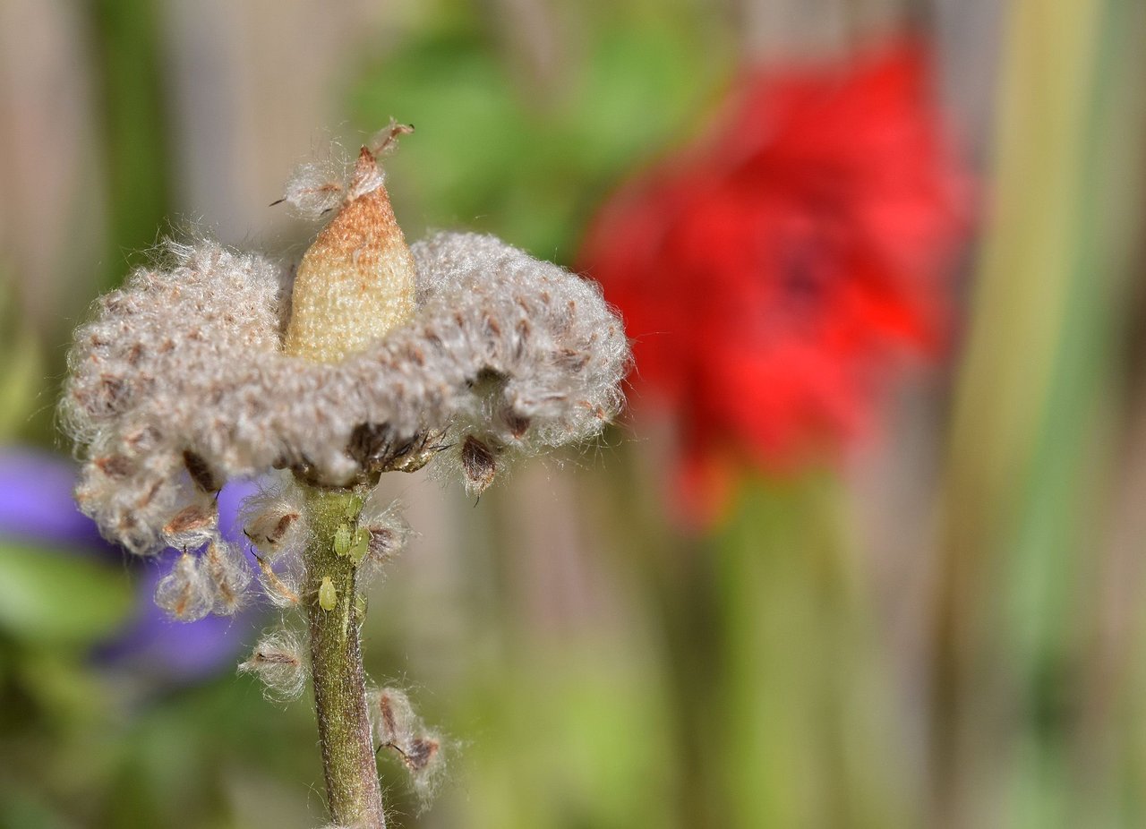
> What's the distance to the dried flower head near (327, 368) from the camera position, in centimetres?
8.5
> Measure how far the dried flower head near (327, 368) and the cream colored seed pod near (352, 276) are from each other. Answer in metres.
0.005
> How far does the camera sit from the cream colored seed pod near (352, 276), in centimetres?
8.6
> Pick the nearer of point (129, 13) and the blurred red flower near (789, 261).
blurred red flower near (789, 261)
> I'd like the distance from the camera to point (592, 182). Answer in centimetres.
22.5
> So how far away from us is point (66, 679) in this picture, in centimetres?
16.0
